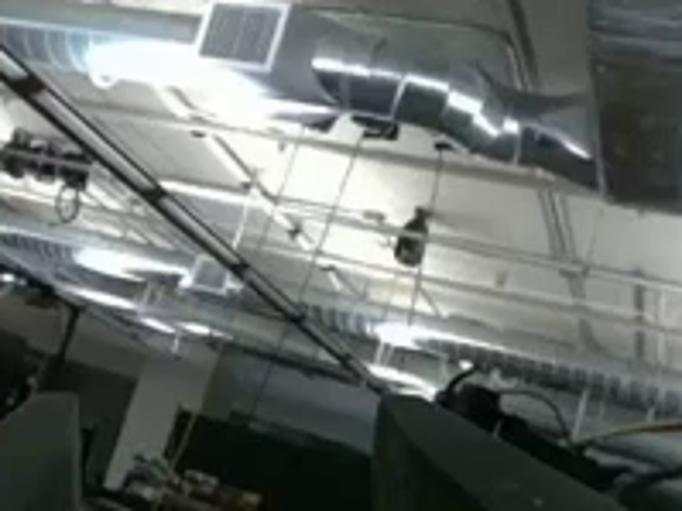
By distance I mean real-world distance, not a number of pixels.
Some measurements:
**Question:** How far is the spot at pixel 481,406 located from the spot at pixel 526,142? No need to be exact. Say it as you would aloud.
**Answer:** Two hundred forty-seven centimetres.

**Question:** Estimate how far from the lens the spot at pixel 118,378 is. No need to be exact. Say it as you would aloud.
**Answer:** Five hundred forty-three centimetres.

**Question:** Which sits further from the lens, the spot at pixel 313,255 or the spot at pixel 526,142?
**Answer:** The spot at pixel 313,255.

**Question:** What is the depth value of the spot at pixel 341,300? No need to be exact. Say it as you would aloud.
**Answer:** Five hundred sixty-eight centimetres.

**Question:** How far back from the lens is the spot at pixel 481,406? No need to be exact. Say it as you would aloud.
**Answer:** One hundred thirty-six centimetres.

